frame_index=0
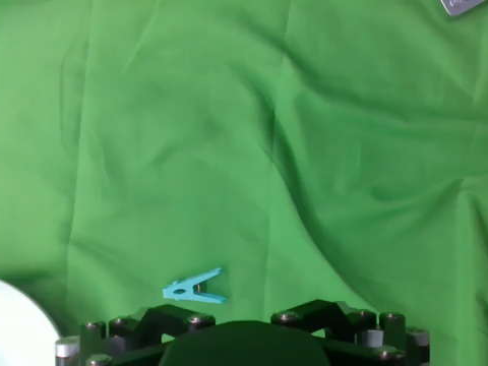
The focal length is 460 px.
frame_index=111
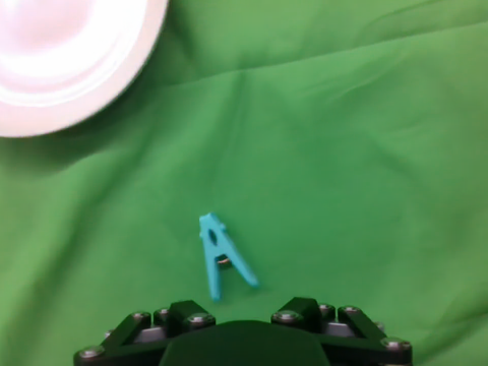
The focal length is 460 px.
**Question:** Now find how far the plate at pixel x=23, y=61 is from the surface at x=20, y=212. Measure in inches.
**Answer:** 4.1 inches.

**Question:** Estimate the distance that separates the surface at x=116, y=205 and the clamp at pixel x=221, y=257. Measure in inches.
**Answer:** 3.1 inches.

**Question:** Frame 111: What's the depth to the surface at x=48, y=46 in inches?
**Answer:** 12.4 inches.

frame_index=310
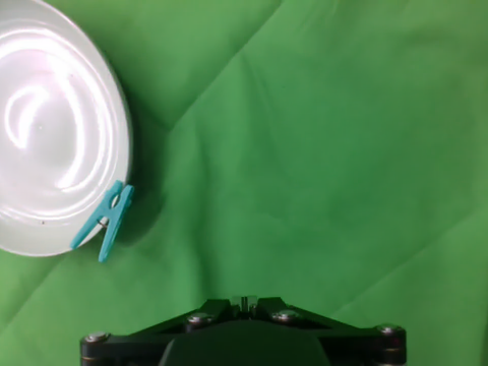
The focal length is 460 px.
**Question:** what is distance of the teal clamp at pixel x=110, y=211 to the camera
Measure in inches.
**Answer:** 12.7 inches.

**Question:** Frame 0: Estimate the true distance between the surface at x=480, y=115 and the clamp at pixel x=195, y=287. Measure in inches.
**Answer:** 12.1 inches.

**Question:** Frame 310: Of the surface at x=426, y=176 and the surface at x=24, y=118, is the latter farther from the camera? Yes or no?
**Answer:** Yes.

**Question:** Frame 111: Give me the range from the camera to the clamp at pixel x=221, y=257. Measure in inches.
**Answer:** 11.9 inches.

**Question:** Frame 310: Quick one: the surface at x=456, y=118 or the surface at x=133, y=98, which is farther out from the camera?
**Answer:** The surface at x=133, y=98.

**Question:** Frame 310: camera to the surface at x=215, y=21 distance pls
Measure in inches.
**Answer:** 12.1 inches.

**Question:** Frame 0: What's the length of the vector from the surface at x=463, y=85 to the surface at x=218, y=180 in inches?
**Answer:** 9.6 inches.

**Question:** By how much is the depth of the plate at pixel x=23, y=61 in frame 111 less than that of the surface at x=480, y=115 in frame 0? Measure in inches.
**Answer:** 4.3 inches.

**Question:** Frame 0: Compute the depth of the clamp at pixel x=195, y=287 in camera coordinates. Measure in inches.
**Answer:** 16.6 inches.

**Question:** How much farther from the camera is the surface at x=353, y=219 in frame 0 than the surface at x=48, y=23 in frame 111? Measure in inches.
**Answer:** 4.4 inches.

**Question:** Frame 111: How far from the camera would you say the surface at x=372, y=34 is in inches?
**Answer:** 11.4 inches.

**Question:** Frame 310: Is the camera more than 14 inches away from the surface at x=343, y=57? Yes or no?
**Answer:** No.

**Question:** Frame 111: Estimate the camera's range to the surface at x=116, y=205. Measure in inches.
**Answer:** 12.3 inches.

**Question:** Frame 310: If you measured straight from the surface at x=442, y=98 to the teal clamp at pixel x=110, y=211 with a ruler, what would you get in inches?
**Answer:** 9.1 inches.

